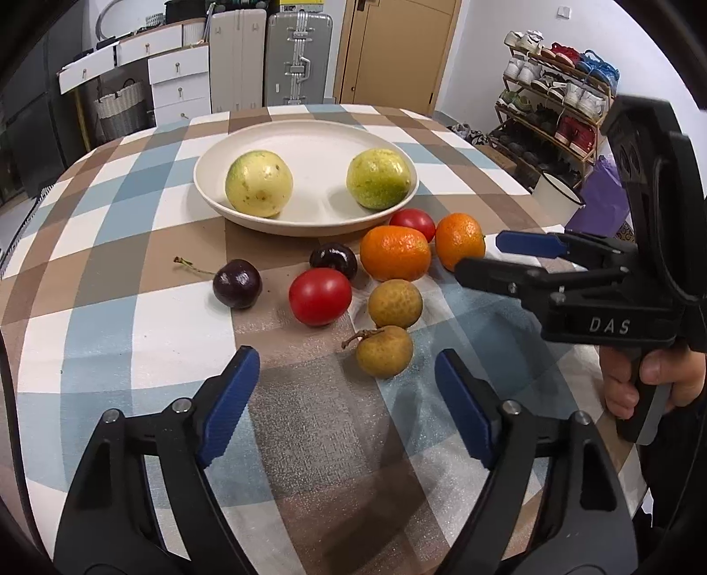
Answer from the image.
[INFO] farther object (the plate at 317,150 | the green round fruit at 259,180): plate
[INFO] true width of the red tomato at 320,294 (centimetres): 4
[INFO] the red tomato at 320,294 depth estimate (centimetres): 15
